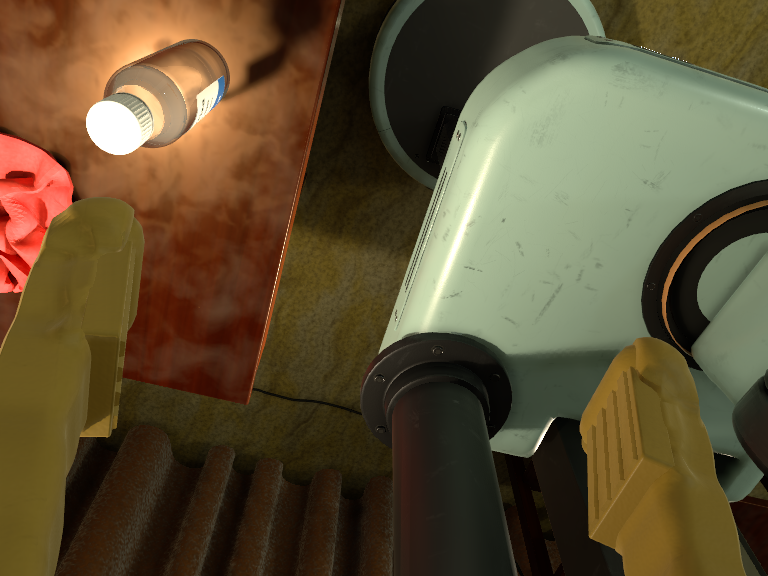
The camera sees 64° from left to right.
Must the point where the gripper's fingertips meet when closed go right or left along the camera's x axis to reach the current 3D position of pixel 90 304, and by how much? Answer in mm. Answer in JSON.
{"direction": "left", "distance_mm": 45}

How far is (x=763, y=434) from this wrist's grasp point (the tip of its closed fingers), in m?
0.19

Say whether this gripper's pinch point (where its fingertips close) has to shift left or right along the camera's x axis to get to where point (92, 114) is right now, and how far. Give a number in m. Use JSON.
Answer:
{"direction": "left", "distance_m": 0.175}

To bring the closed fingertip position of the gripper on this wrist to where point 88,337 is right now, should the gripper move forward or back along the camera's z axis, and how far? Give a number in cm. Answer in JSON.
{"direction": "back", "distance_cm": 4.5}

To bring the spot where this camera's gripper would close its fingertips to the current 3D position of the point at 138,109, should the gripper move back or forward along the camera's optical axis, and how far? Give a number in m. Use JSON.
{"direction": "forward", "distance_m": 0.243}

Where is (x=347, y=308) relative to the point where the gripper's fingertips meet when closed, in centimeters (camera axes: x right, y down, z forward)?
(-9.0, 4.3, 140.0)

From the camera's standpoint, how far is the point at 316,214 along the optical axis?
4.647 ft

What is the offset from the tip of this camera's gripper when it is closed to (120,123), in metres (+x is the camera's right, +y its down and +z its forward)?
(-0.159, -0.108, 0.239)

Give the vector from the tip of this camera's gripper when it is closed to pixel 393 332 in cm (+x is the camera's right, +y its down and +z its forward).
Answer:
(0.7, 2.0, 25.4)

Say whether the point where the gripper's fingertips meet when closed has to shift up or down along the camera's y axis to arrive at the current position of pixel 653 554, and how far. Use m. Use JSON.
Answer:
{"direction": "down", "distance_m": 0.033}

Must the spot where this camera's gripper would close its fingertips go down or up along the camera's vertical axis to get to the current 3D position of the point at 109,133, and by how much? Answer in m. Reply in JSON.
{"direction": "up", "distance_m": 0.103}

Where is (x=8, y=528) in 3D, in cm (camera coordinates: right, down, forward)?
(-3.8, 2.4, 6.3)

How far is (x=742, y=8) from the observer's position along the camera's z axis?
120.6cm

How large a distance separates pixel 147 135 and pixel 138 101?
0.02m

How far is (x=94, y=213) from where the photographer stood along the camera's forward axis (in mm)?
112

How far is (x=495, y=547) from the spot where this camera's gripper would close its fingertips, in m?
0.16

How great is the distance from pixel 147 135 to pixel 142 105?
0.02 meters

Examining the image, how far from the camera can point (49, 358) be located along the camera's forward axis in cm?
8.5

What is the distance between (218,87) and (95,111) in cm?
14.9

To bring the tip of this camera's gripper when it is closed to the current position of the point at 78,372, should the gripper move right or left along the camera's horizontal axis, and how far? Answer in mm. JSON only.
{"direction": "left", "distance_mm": 42}
